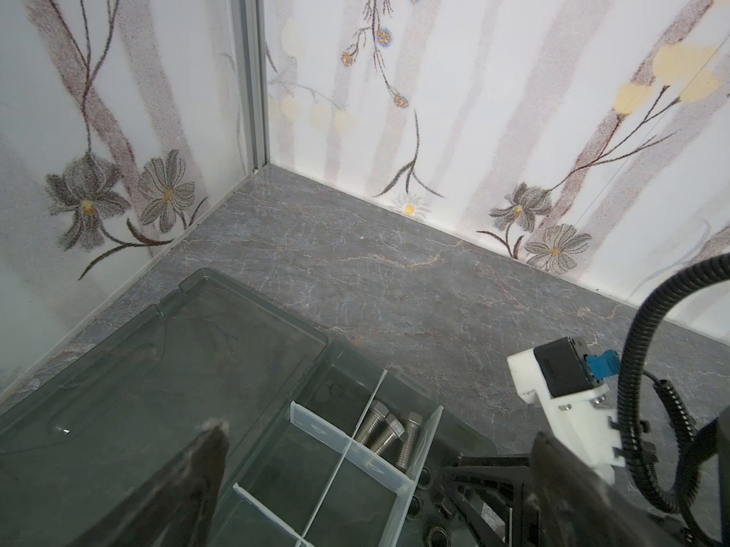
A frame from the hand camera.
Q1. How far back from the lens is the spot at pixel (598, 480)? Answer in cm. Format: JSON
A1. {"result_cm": 7.1}

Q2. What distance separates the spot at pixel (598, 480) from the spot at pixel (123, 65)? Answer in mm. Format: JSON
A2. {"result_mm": 486}

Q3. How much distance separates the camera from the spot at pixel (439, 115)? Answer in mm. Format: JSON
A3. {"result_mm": 484}

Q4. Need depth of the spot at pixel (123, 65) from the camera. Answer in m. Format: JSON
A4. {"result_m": 0.338}

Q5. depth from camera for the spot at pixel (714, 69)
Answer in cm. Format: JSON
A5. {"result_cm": 35.6}

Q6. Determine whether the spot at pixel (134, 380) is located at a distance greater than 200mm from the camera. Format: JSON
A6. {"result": true}

